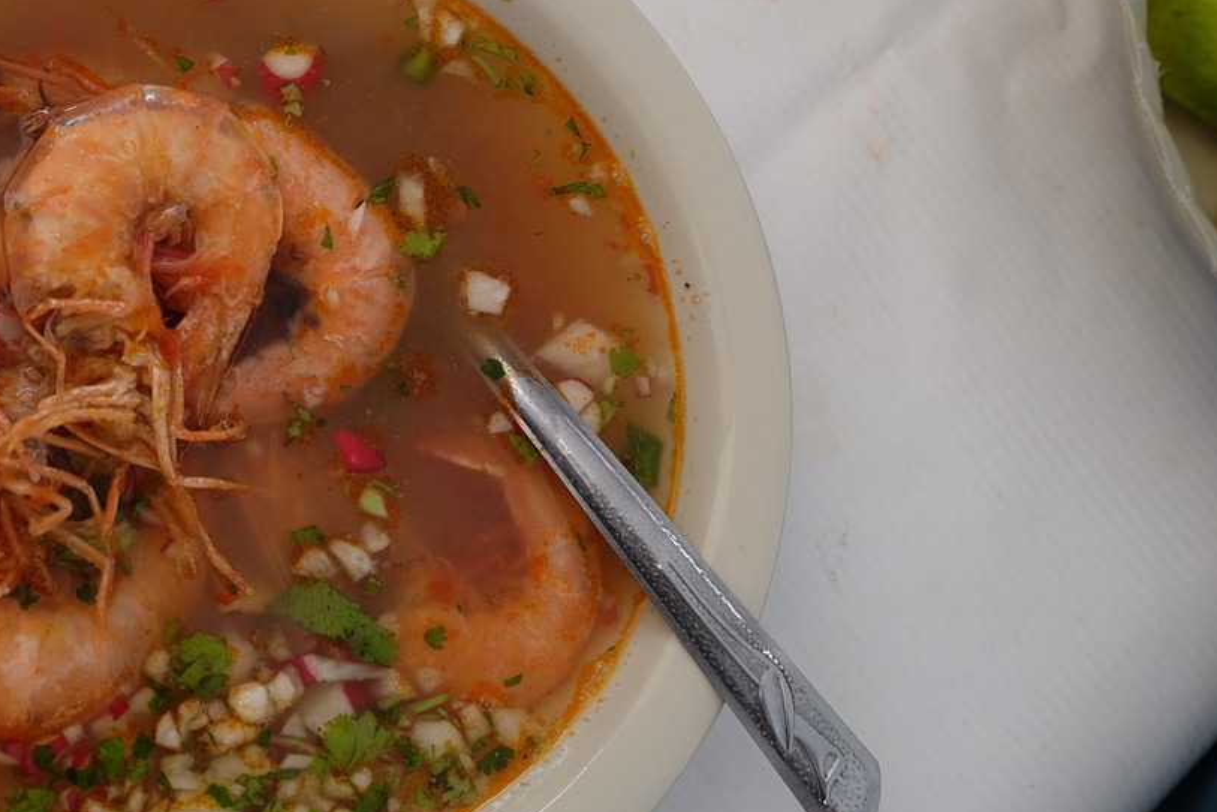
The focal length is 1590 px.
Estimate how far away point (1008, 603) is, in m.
0.310
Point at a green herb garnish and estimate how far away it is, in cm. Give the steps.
Pixel: (336, 619)
Edge pixels: (283, 592), (392, 652)
Apparent size = √((392 − 283)² + (652 − 592)²) = 124 px
Actual size ≈ 2.1 cm
Depth = focal length × actual size ÷ apparent size = 1590 × 2.1 ÷ 124 = 26.9 cm
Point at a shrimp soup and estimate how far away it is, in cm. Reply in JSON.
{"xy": [178, 405], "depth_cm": 26.0}
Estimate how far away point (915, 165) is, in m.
0.310
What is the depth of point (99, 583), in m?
0.260
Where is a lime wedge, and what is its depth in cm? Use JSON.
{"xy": [1199, 11], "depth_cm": 29.0}
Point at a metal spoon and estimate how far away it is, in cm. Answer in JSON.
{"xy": [693, 603], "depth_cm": 24.5}
